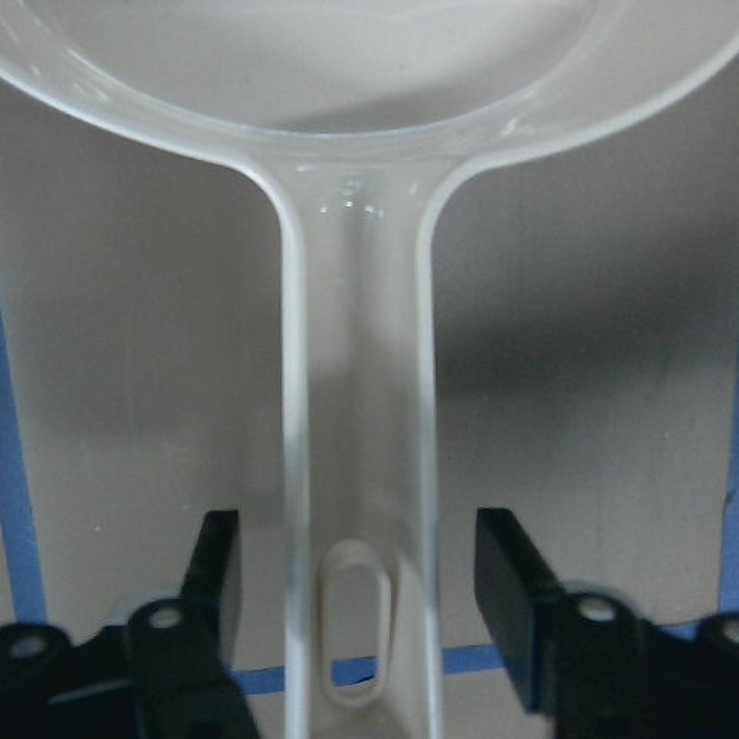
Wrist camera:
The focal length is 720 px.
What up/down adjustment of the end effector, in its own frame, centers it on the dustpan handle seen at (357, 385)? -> Up by 3.3 centimeters.
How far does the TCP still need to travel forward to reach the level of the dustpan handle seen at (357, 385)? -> 1.2 centimeters.
